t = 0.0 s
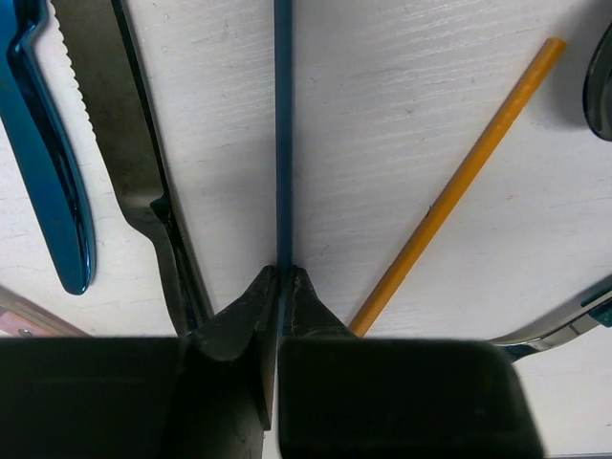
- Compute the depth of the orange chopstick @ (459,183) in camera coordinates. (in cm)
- 12.1 cm
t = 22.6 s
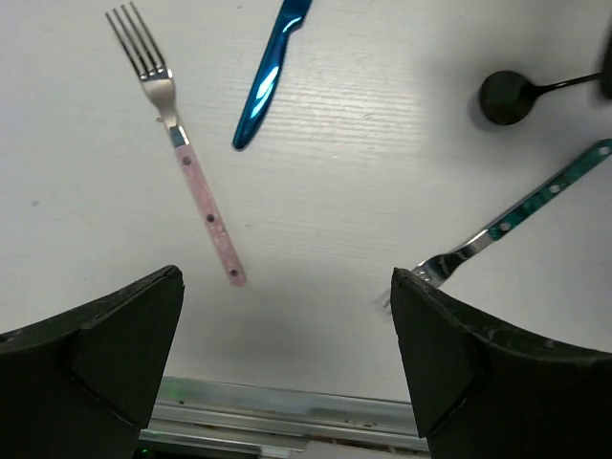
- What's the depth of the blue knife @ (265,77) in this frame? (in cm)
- 27.7 cm
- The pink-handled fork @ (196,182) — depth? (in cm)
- 28.2 cm
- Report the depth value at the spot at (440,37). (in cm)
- 27.6 cm
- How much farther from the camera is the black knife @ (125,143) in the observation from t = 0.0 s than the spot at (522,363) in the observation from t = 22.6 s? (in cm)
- 5.6 cm
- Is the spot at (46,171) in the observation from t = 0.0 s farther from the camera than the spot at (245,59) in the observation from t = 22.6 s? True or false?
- false
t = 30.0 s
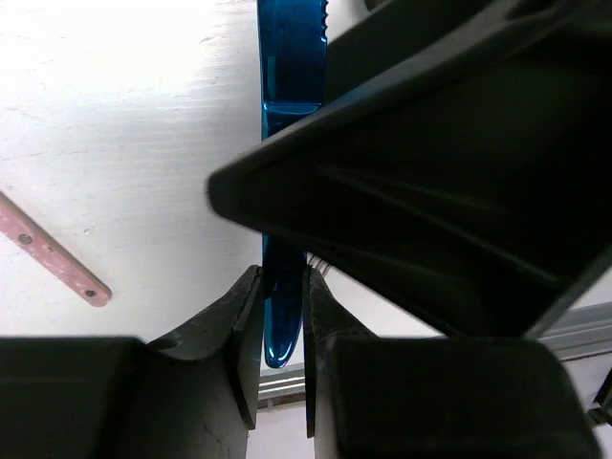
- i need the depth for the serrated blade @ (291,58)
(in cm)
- 10.6 cm
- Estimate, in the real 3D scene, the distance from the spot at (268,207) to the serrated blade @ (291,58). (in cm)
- 4.9 cm
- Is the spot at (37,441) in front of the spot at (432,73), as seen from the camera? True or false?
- true
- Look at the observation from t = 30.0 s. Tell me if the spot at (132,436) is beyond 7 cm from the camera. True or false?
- false
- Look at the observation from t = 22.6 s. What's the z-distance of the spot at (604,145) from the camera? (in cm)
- 27.7 cm
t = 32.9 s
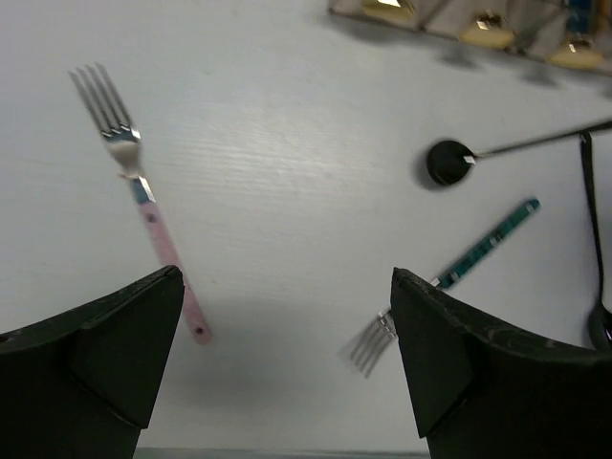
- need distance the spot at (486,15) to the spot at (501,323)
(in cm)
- 27.9 cm
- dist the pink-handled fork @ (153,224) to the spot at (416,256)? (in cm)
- 21.2 cm
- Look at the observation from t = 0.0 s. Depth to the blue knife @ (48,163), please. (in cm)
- 12.0 cm
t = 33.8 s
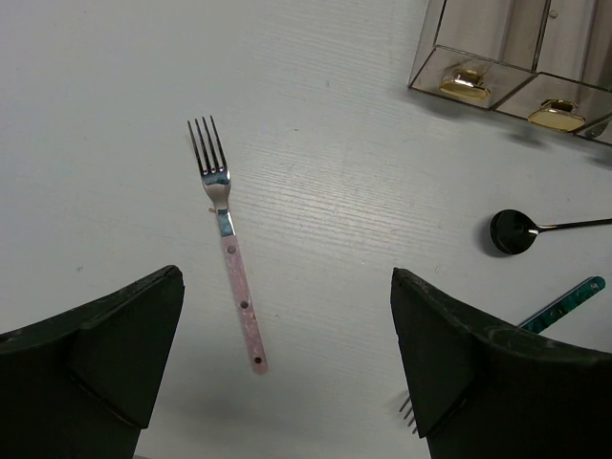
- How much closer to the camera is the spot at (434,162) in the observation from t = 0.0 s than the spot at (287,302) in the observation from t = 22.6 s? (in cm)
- 18.4 cm
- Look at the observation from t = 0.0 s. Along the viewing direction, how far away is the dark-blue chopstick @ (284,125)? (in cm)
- 11.3 cm
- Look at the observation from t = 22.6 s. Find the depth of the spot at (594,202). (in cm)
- 29.0 cm
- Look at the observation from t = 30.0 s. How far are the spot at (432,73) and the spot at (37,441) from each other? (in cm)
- 6.6 cm
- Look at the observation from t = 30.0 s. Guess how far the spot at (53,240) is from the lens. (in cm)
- 21.1 cm
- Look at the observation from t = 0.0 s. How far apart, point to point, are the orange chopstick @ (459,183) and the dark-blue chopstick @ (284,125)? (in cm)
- 5.9 cm
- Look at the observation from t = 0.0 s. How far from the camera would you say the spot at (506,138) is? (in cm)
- 11.3 cm
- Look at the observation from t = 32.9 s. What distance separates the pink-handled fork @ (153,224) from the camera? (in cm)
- 27.9 cm
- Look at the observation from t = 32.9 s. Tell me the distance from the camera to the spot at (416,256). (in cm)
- 31.6 cm
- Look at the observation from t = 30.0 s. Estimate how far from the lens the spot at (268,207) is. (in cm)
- 8.6 cm
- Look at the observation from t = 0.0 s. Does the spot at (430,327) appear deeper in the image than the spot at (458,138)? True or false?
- true
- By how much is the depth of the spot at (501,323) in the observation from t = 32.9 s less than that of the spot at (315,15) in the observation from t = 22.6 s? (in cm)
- 18.7 cm
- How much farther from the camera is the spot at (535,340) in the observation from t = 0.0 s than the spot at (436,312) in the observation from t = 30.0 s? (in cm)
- 7.4 cm
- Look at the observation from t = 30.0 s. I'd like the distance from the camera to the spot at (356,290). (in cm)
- 26.9 cm
